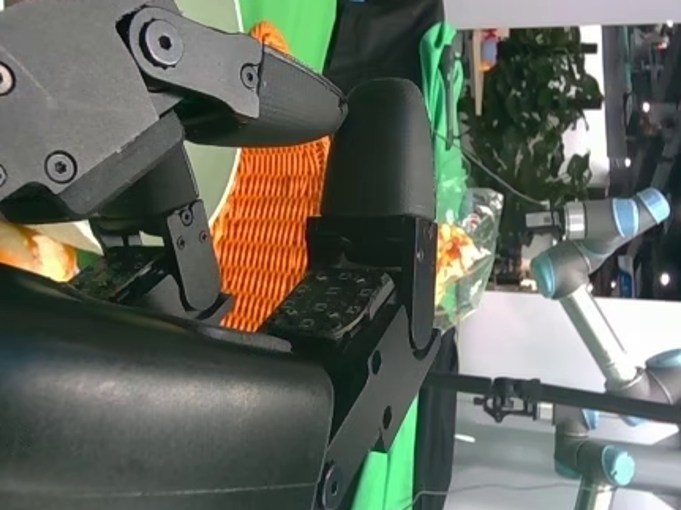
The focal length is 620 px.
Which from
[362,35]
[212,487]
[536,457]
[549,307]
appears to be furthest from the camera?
[549,307]

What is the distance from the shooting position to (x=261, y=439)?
92mm

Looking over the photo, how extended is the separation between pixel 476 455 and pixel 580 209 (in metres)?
0.804

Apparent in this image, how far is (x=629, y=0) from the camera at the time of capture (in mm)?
2457

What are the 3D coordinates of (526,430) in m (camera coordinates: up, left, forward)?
(-0.466, -0.497, 1.649)

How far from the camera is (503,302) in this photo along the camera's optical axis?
2.131 metres

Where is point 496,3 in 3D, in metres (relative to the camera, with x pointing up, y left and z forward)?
(1.083, -0.674, 2.588)

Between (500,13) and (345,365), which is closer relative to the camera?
(345,365)

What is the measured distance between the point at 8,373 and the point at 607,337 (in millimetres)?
1765

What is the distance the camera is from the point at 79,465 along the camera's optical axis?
2.83 inches

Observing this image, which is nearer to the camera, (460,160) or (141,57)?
(141,57)

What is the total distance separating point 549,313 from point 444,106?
1.122 m

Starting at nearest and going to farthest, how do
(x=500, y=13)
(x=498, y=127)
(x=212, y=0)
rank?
1. (x=212, y=0)
2. (x=500, y=13)
3. (x=498, y=127)

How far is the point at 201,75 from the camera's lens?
0.374 feet

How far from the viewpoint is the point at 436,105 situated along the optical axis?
1.155 metres

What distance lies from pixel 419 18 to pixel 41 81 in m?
1.183

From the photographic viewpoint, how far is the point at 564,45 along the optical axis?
430.9 centimetres

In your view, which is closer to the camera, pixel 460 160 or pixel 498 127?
pixel 460 160

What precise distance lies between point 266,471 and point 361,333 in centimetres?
4.4

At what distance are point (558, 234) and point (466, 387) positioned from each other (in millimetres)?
522

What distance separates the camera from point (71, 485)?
0.072 metres

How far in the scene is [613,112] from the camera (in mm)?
5175

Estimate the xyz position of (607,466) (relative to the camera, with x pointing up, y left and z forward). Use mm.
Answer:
(-467, -590, 1366)
